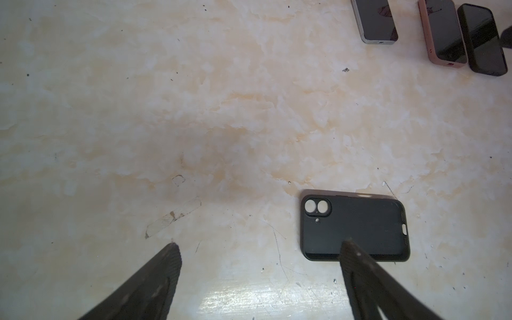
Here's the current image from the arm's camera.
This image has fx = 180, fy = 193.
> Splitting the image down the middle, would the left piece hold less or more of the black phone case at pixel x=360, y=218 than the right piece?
Less
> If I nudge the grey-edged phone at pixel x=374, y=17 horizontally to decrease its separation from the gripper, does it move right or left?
Left
